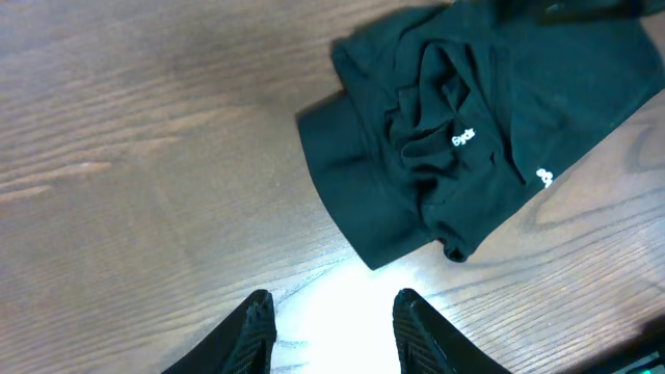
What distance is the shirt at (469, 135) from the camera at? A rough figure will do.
0.33 m

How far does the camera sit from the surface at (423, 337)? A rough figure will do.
0.07 m

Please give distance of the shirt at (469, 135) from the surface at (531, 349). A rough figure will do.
0.24 m

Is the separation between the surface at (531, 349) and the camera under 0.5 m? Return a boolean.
True

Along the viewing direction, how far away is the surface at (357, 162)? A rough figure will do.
0.35 m

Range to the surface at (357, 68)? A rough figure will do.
0.35 m

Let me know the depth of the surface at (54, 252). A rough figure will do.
0.33 m

